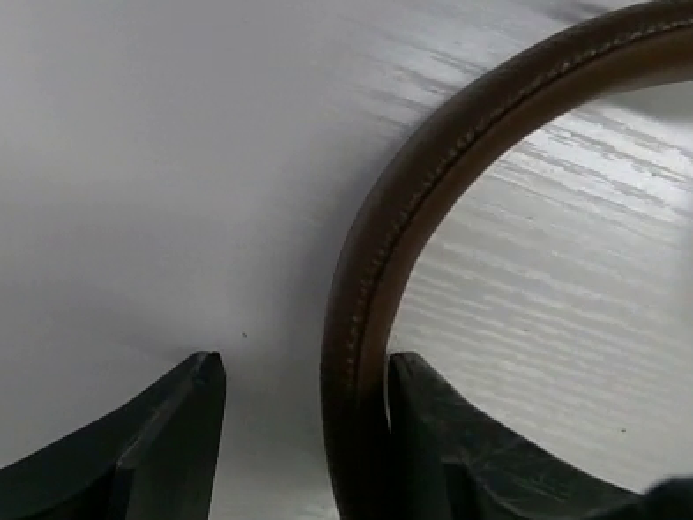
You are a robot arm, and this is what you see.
Looking at the spot at pixel x=452, y=30 and the headband at x=466, y=120, the camera sits closer to the headband at x=466, y=120.
Looking at the spot at pixel x=454, y=404 and the spot at pixel x=219, y=62, the camera sits closer to the spot at pixel x=454, y=404.
Looking through the camera, the spot at pixel x=90, y=251 is about 144 mm away.
From the lens, the spot at pixel x=503, y=311 is about 153 mm away.
Along the camera's viewing axis, the spot at pixel x=436, y=282 is 151 mm out.
Seen from the camera, the spot at pixel x=275, y=30 lies at a depth of 144 mm.
The Euclidean distance from the headband at x=466, y=120 to the spot at pixel x=275, y=30 measures 46 mm.
